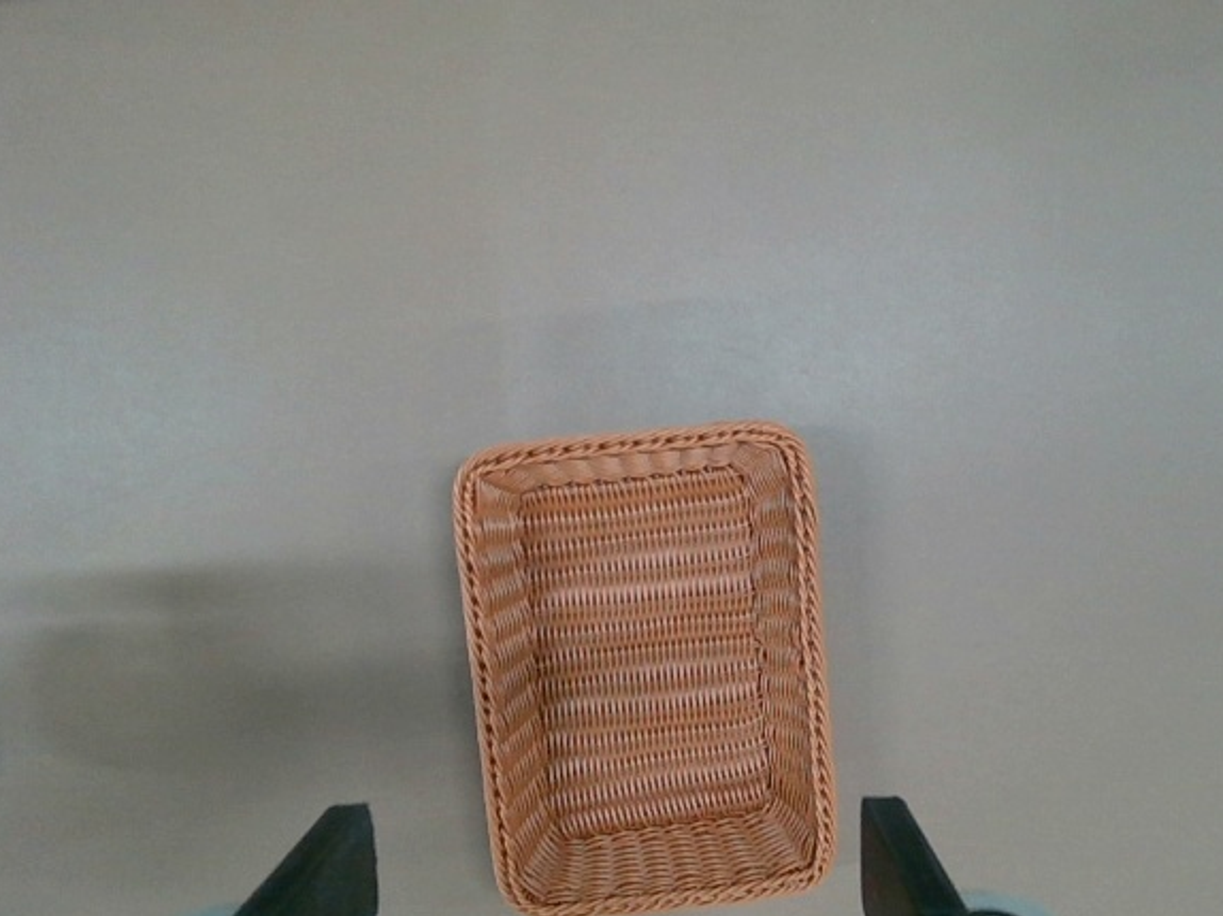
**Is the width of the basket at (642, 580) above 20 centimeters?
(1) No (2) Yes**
(2)

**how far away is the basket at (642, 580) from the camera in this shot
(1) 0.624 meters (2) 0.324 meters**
(1)

